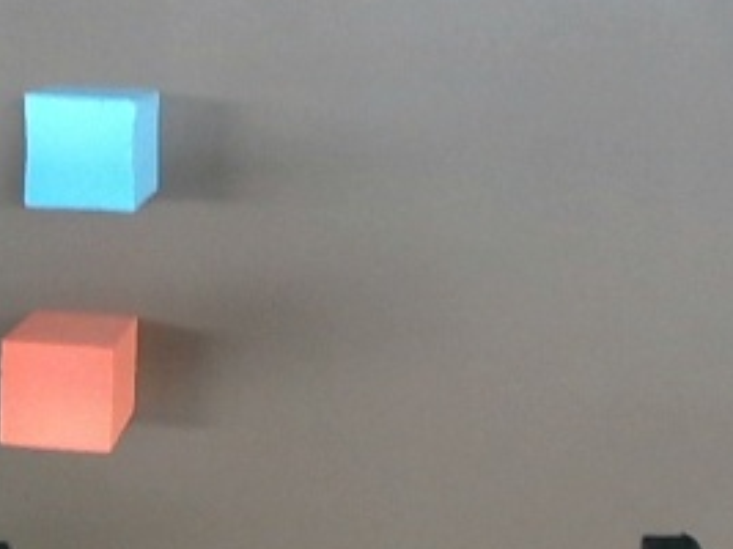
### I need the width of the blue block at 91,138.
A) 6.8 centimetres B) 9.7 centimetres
A) 6.8 centimetres

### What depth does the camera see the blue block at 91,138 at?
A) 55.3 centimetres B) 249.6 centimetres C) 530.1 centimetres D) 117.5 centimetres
A) 55.3 centimetres

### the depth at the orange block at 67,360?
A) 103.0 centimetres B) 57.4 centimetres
B) 57.4 centimetres

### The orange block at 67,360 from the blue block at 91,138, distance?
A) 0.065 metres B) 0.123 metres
B) 0.123 metres

